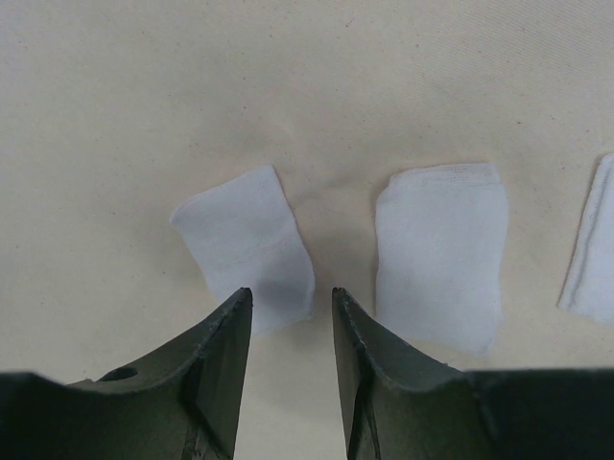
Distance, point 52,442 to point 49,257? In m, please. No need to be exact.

Looks like 0.16 meters.

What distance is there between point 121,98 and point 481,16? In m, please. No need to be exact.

Close to 0.13 meters.

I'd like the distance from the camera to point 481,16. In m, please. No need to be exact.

0.12 meters or so.

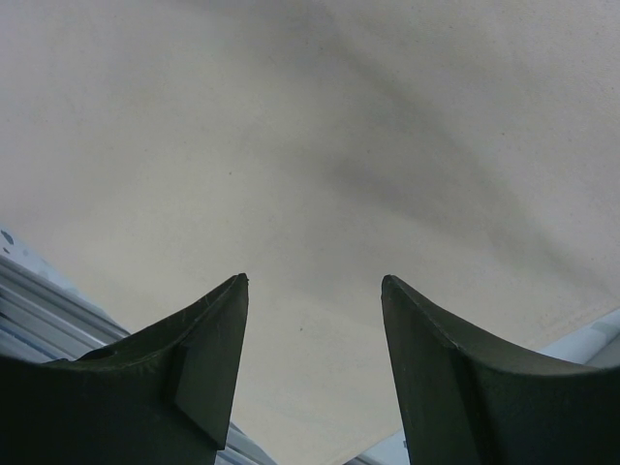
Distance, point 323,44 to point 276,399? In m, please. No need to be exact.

Looks like 0.26 meters.

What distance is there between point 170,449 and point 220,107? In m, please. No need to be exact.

Close to 0.19 meters.

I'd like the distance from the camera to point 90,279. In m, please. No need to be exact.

0.33 meters or so.

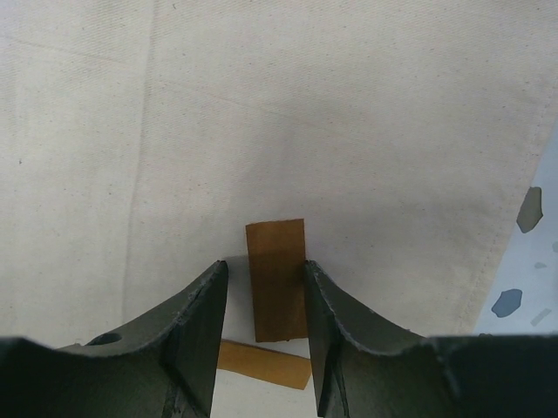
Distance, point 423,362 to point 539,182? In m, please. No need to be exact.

Looks like 0.14 meters.

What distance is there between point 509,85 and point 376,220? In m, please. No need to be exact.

Close to 0.07 meters.

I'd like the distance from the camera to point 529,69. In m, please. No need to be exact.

0.12 meters or so.

